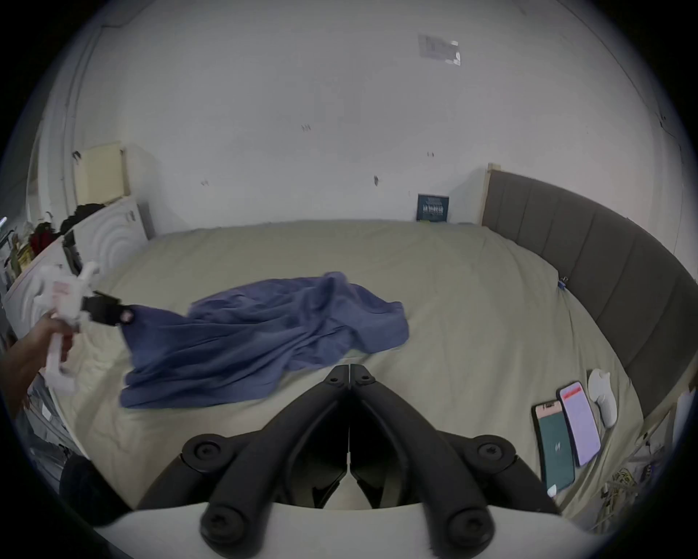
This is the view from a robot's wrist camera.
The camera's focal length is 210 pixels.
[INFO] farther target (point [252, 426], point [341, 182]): Point [341, 182]
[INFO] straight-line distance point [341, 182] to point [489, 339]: 92.3 cm
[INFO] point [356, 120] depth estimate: 78.9 cm
